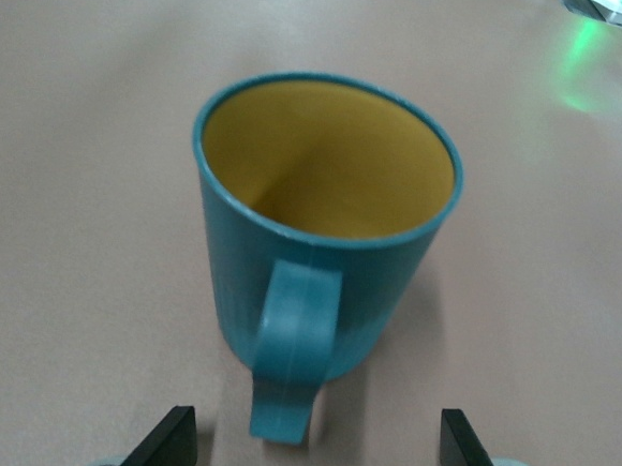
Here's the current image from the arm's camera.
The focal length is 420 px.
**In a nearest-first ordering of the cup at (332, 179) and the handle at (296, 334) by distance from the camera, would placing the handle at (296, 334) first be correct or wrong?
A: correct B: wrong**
A

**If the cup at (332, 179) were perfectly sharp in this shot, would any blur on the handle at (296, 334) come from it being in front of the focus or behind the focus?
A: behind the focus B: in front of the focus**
B

